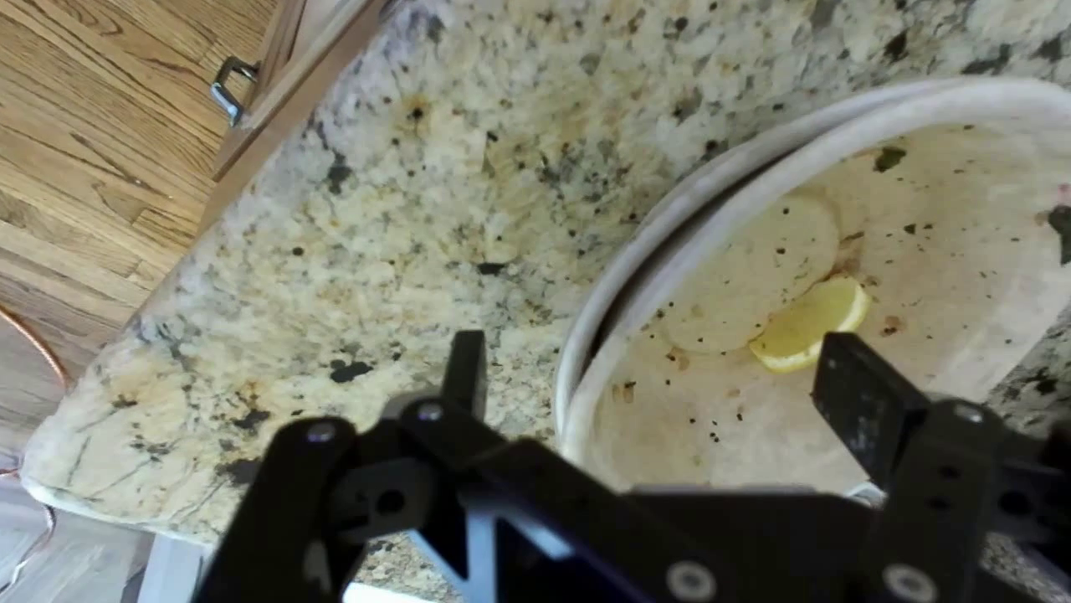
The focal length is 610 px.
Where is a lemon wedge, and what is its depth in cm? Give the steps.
Location: (831, 308)
Edges: (763, 364), (859, 283)
Apparent size = sqrt((859 - 763)^2 + (364 - 283)^2) = 126 px
Real size: about 5.6 cm
Distance from the camera = focal length * real size / apparent size = 610 * 5.6 / 126 = 27.1 cm
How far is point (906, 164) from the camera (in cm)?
22.1
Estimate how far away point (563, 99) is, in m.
0.21
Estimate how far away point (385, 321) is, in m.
0.25
